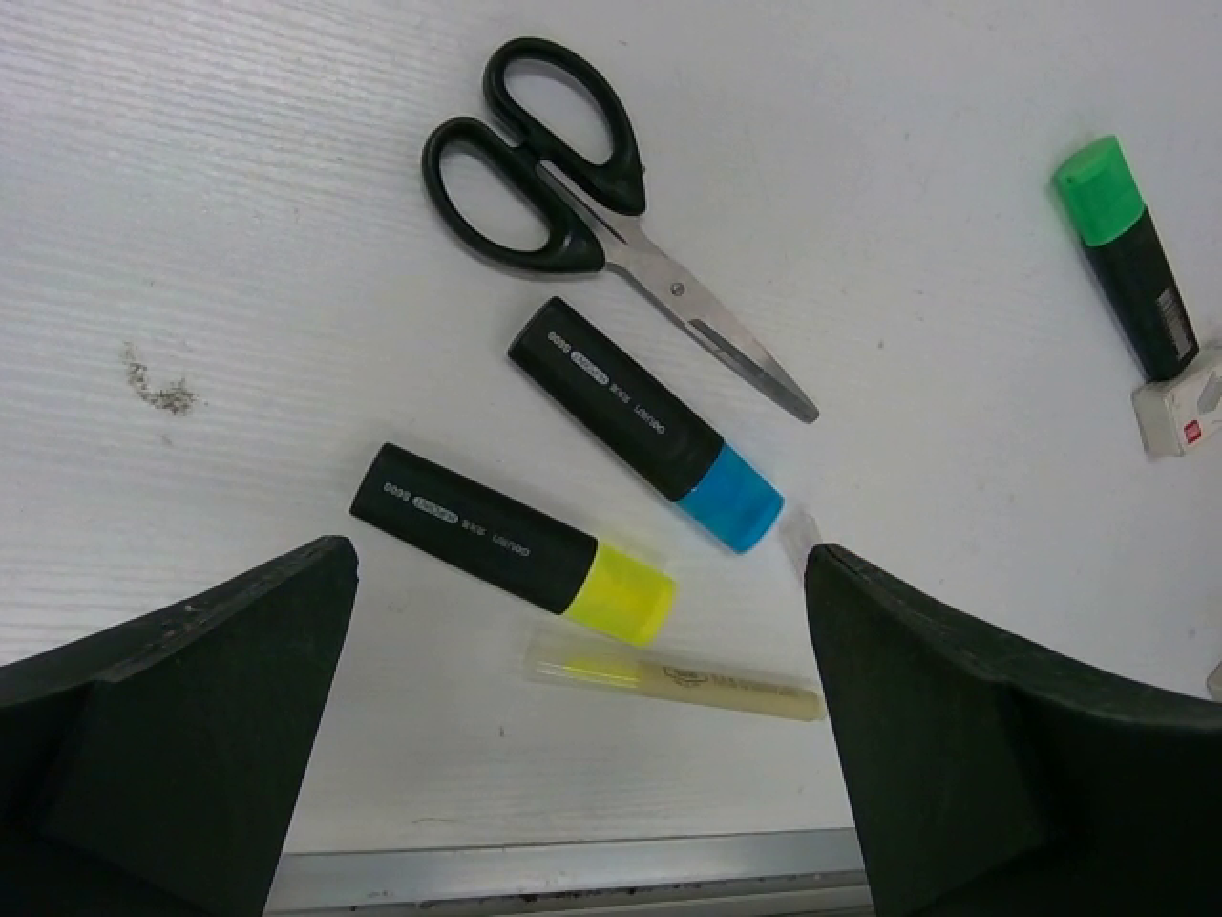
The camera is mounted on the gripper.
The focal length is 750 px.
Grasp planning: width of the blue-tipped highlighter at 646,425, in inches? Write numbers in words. one inch
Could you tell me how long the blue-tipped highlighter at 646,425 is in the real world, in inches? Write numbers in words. four inches
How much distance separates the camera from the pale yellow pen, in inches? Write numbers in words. ten inches
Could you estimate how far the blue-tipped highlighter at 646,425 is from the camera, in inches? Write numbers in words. nine inches
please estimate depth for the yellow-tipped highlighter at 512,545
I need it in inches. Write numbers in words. nine inches
